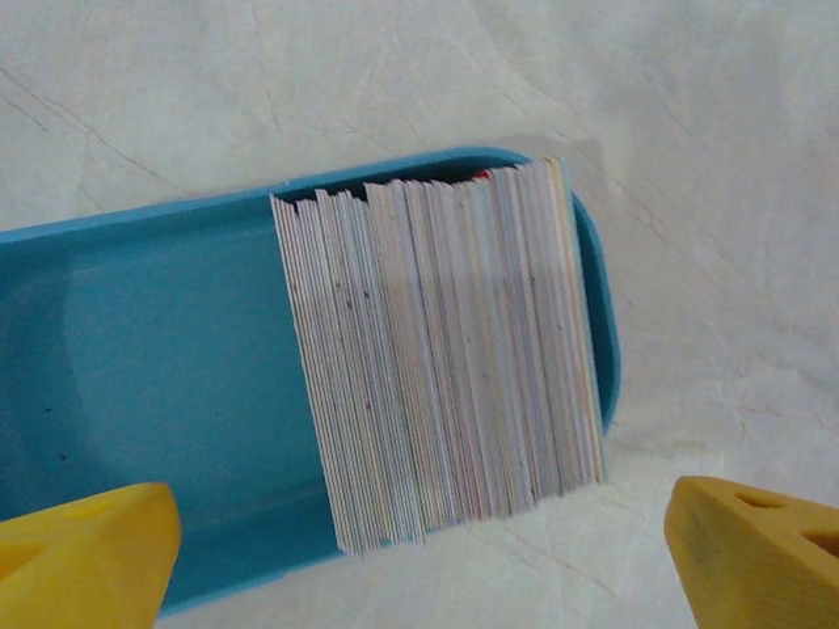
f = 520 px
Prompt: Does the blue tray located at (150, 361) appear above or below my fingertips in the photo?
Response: Above

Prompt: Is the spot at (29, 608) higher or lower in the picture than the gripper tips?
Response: Lower

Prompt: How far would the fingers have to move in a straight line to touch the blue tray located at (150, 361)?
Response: Around 4.4 inches

